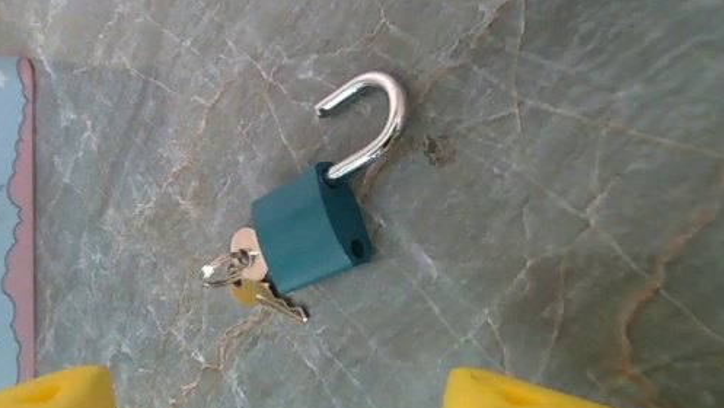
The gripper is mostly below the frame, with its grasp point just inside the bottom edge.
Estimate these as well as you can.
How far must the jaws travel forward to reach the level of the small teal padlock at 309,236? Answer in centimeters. Still 3.9 cm.
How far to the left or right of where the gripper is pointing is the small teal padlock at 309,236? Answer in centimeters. Just about 0.6 cm right.
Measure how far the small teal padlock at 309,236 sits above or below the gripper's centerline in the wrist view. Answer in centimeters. Nudge it 0.6 cm up.
